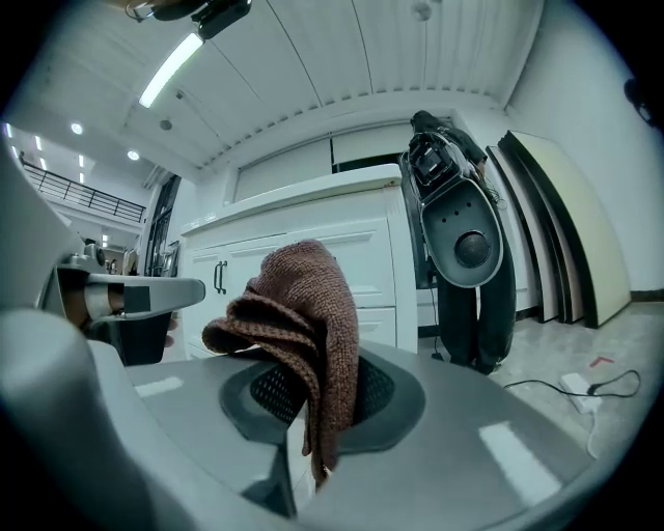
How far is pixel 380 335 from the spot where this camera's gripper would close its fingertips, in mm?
304

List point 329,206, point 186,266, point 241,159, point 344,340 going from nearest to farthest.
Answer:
point 344,340 → point 329,206 → point 186,266 → point 241,159

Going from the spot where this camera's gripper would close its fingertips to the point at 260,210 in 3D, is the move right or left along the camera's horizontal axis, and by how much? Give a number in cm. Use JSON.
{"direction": "left", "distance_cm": 23.1}

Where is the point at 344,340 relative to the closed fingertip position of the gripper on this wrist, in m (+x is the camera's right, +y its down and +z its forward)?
(0.013, -0.015, -0.039)

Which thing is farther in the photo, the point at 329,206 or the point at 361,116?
the point at 361,116

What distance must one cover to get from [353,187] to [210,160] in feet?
12.178

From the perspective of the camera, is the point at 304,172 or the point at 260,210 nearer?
the point at 260,210

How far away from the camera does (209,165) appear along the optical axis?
2.466 m

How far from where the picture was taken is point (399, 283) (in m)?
0.354

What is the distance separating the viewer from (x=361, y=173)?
388 millimetres

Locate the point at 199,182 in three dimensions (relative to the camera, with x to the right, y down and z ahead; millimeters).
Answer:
(-2791, -1648, 2546)

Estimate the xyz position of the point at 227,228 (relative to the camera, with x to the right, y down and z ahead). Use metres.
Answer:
(-0.410, -0.122, 0.550)

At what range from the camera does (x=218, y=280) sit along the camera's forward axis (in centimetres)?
52.0

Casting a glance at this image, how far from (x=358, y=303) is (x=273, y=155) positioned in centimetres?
289.9

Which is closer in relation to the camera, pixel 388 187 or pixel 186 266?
pixel 388 187

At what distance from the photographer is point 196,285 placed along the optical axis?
0.387 feet

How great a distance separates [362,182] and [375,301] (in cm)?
30.8

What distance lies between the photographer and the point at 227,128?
184.2cm

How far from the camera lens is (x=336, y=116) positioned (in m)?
1.741

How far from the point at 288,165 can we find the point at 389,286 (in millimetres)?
2455

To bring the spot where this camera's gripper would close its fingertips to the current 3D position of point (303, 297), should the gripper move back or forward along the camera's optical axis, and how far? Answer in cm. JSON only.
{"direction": "back", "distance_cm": 3.7}

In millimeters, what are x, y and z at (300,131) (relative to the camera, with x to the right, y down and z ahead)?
(-466, -1939, 1957)

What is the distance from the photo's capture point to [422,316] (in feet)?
4.112

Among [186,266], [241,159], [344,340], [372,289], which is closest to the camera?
[344,340]

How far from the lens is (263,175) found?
2268 millimetres

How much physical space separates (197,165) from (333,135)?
2904 millimetres

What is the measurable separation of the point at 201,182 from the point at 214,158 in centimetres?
55.7
